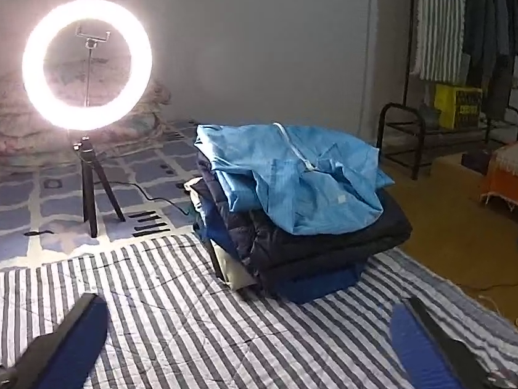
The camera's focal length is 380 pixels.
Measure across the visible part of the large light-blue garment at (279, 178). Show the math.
True span ≈ 27.0 cm
Opposite edges: (214, 172), (379, 188)
Span in pixels = sqrt((379 - 214)^2 + (188 - 172)^2) = 166 px
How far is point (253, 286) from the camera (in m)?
0.64
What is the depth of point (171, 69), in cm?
171.3
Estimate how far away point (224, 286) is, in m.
0.65
